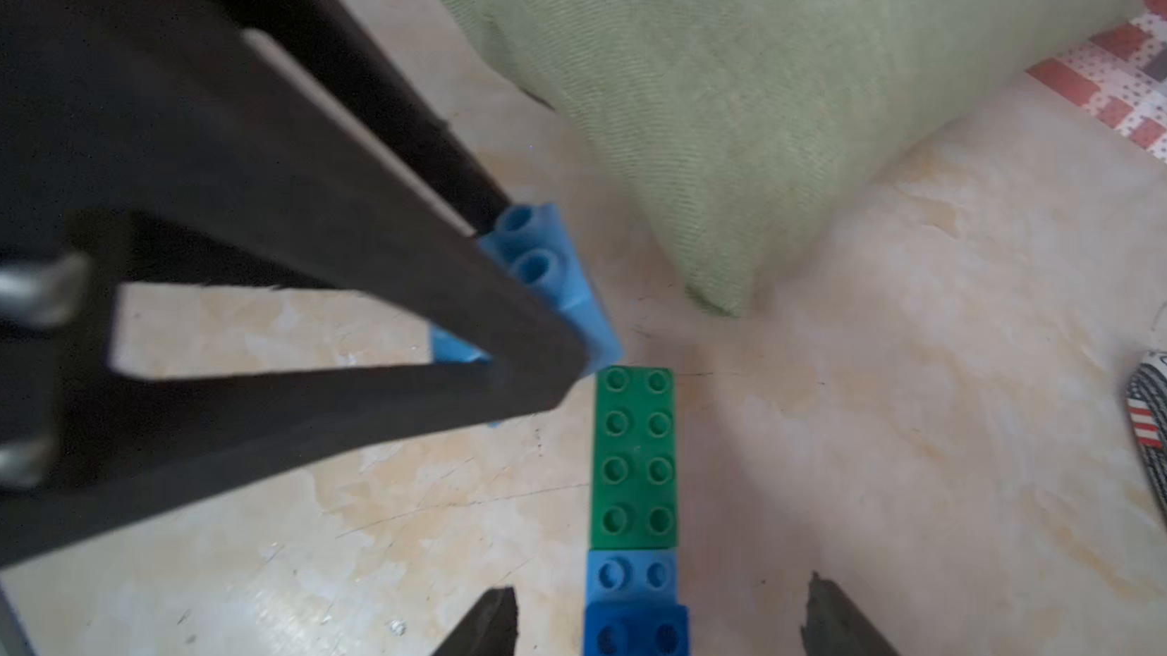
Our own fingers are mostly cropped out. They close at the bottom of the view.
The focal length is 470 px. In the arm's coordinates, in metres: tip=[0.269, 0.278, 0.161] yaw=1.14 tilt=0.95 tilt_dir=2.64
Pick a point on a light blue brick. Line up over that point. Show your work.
Light blue brick: at (625, 573)
Spot straight below the gripper: (639, 624)
Offset right in the image ≈ -0.004 m
Offset up in the image ≈ 0.014 m
Image right, in the arm's axes = (cos(yaw), sin(yaw)) = (cos(1.14), sin(1.14)) = (0.418, 0.909)
Image up, in the arm's axes = (-sin(yaw), cos(yaw)) = (-0.909, 0.418)
Move = offset right × image right + offset up × image up = -0.004 × (0.418, 0.909) + 0.014 × (-0.909, 0.418) = (-0.014, 0.002) m
New position = tip + move = (0.269, 0.278) + (-0.014, 0.002) = (0.255, 0.280) m
Length of the move = √((-0.014)² + 0.002²) = 0.014 m
Lined up before moving (within 0.02 m)? 0.014 < 0.02, so yes
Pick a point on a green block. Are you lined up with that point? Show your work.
Green block: at (634, 497)
Spot straight below the gripper: (639, 624)
Offset right in the image ≈ -0.002 m
Offset up in the image ≈ 0.039 m
Image right, in the arm's axes = (cos(yaw), sin(yaw)) = (cos(1.14), sin(1.14)) = (0.418, 0.909)
Image up, in the arm's axes = (-sin(yaw), cos(yaw)) = (-0.909, 0.418)
Move = offset right × image right + offset up × image up = -0.002 × (0.418, 0.909) + 0.039 × (-0.909, 0.418) = (-0.036, 0.014) m
New position = tip + move = (0.269, 0.278) + (-0.036, 0.014) = (0.233, 0.292) m
Length of the move = √((-0.036)² + 0.014²) = 0.039 m
Lined up (within 0.02 m)? 0.039 ≥ 0.02, so no
